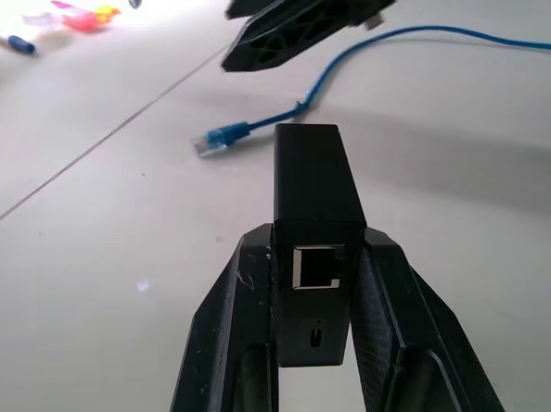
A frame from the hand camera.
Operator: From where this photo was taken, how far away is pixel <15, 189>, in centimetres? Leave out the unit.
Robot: 24.0
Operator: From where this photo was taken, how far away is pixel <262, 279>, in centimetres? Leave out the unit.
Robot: 7.0
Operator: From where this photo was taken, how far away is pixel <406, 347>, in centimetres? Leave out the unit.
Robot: 5.9
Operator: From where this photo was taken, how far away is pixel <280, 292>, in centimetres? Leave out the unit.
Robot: 8.9
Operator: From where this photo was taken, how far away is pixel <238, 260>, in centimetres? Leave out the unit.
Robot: 7.6
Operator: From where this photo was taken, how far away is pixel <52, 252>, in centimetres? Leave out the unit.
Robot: 20.2
